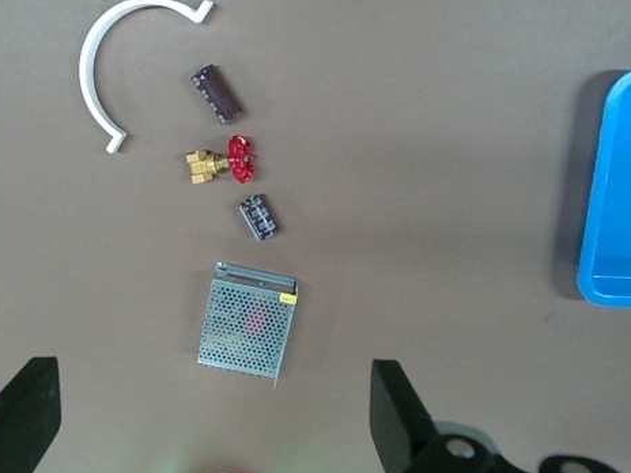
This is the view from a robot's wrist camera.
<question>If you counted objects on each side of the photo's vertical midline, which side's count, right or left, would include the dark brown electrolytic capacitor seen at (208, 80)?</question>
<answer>left</answer>
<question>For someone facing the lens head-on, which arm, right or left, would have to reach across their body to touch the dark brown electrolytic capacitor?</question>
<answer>left</answer>
